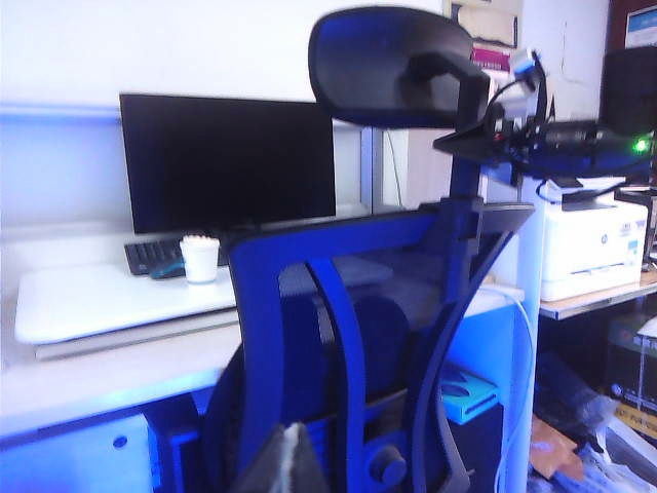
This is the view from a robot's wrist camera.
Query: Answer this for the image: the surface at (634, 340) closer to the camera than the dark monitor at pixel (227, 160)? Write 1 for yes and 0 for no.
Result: 0
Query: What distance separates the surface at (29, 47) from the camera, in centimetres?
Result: ~105.4 centimetres.
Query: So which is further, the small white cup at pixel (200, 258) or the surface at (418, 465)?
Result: The small white cup at pixel (200, 258).
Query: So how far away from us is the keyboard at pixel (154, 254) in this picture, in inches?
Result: ~43.7 inches.
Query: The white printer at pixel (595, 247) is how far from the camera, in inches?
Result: ~50.1 inches.
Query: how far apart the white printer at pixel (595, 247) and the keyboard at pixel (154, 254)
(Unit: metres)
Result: ~1.148 metres.
